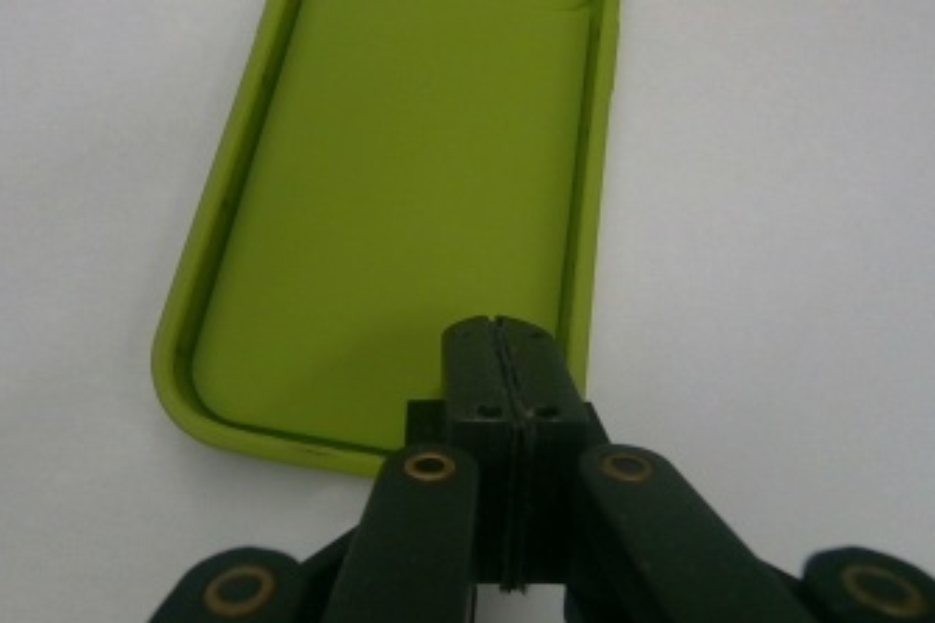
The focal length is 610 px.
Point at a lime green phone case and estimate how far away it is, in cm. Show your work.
Pixel: (397, 213)
Edges: (198, 209), (593, 247)
Apparent size = √((593 - 198)² + (247 - 209)²) = 397 px
Physical size ≈ 7.8 cm
Distance = focal length · physical size / apparent size = 610 · 7.8 / 397 = 12.0 cm
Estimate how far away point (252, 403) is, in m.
0.113
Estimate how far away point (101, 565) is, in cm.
10.3
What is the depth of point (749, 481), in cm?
11.8
